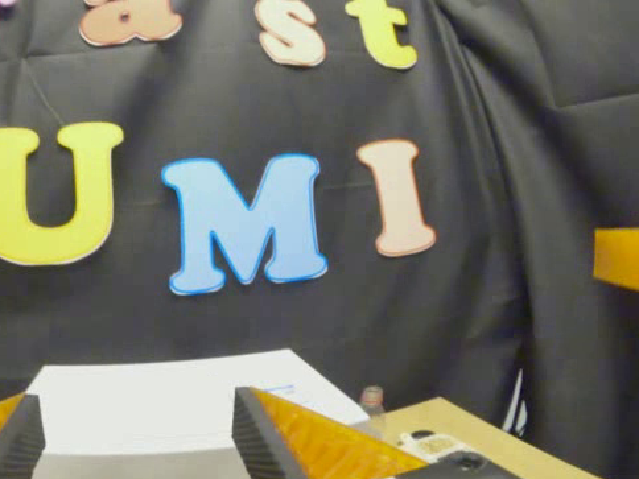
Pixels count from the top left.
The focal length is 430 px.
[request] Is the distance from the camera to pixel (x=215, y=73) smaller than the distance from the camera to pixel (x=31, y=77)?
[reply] No.
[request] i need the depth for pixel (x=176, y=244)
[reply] Depth: 82.3 cm.
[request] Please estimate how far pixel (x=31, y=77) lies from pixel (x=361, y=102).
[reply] About 83.1 cm, straight-line.
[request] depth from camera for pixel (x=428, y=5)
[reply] Approximately 127.5 cm.
